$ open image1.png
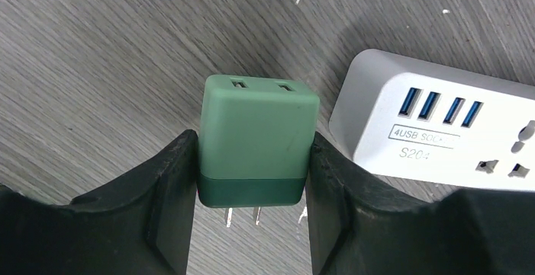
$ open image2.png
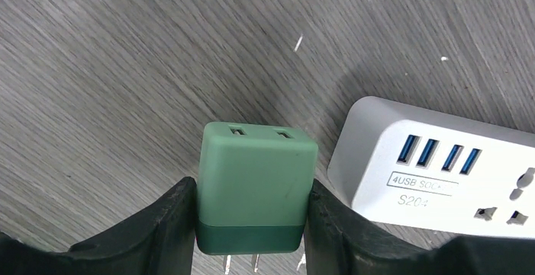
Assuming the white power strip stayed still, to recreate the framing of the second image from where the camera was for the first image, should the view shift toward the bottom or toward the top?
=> toward the top
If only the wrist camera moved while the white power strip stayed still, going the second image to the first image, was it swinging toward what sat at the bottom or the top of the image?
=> the bottom
